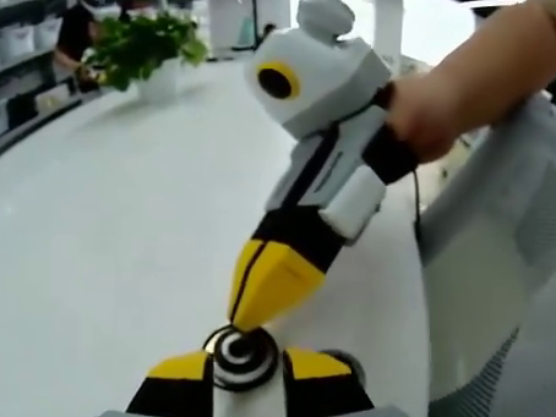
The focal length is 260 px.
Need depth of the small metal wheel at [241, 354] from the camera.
Roughly 13.0 cm.
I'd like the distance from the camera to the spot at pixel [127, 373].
Roughly 12.5 cm.
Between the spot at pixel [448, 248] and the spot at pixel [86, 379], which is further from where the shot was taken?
The spot at pixel [448, 248].
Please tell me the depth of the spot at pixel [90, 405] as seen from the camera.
Roughly 9.9 cm.
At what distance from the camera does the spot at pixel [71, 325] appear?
Roughly 14.3 cm.
